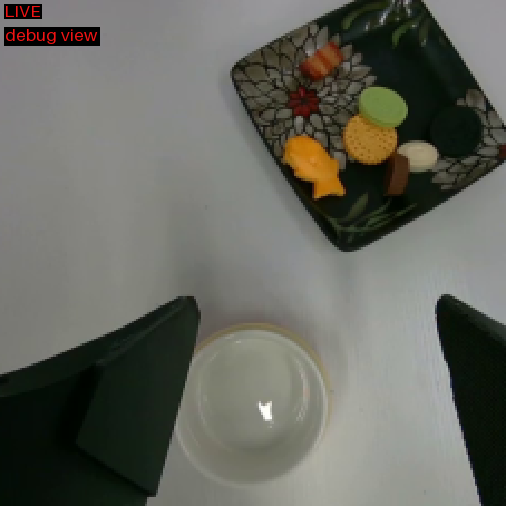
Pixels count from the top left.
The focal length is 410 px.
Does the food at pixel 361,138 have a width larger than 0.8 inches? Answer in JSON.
{"answer": true}

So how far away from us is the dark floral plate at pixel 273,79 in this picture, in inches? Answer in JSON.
{"answer_in": 14.2}

